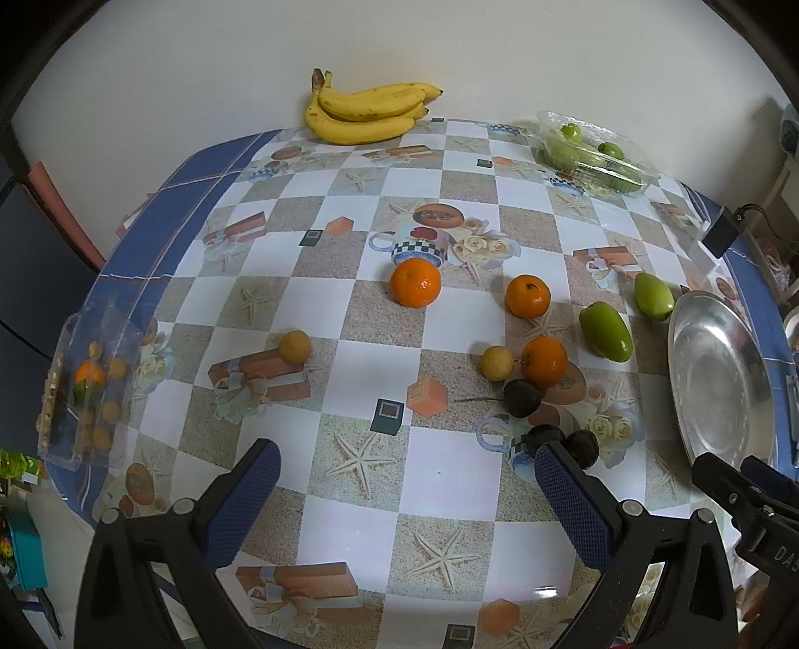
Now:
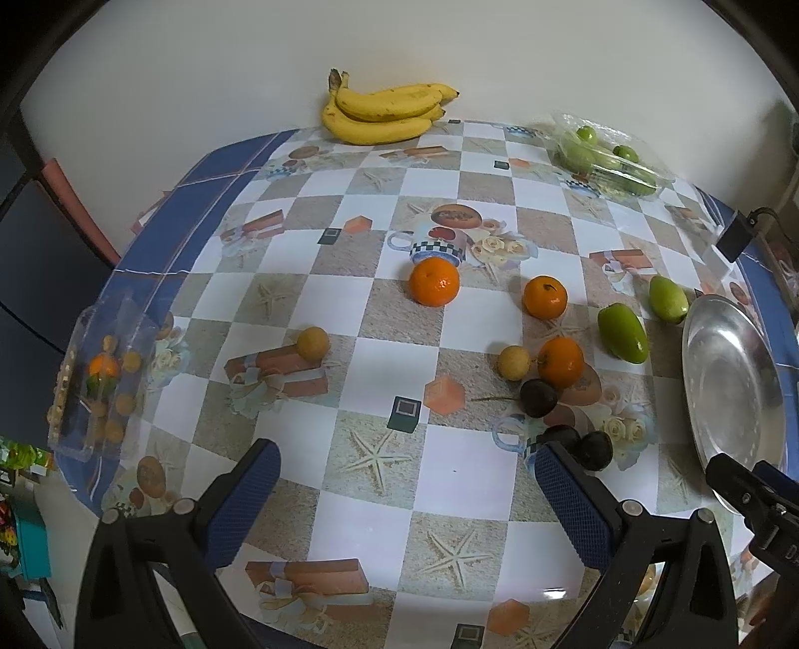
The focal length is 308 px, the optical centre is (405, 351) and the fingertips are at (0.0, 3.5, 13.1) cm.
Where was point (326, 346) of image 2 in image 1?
[308, 350]
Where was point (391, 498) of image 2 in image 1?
[377, 501]
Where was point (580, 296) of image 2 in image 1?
[563, 295]
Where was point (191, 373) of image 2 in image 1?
[176, 378]
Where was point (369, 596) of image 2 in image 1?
[359, 598]
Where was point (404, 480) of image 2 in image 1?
[389, 482]
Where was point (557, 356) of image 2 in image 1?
[540, 355]
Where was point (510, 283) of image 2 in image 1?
[493, 283]
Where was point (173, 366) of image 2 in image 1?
[158, 372]
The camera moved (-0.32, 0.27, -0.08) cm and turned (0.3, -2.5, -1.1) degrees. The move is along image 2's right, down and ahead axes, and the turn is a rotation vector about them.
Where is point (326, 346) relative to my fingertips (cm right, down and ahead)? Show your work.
In image 1: (308, 350)
Lens distortion: small
With the camera's turn undone = (308, 350) rotated by (-0.3, 2.5, 1.1) degrees = (323, 350)
Disparity in y = 350 - 346 = 4 px, too small to triangulate
Estimated depth ≈ 23.1 cm
Right of the camera ≈ -6.1 cm
Down from the camera ≈ -0.4 cm
Offset = (right, down, depth) - fingertips = (-6.1, -0.4, 23.1) - (0.0, 3.5, 13.1) = (-6.1, -3.9, 10.0) cm
Would closing now pinch that exact spot? no
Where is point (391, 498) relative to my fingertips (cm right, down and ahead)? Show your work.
In image 1: (377, 501)
Lens distortion: small
With the camera's turn undone = (377, 501) rotated by (-0.3, 2.5, 1.1) degrees = (388, 502)
Disparity in y = 502 - 498 = 4 px, too small to triangulate
Estimated depth ≈ 19.1 cm
Right of the camera ≈ -0.9 cm
Down from the camera ≈ 10.0 cm
Offset = (right, down, depth) - fingertips = (-0.9, 10.0, 19.1) - (0.0, 3.5, 13.1) = (-0.9, 6.5, 6.0) cm
Would closing now pinch that exact spot? no
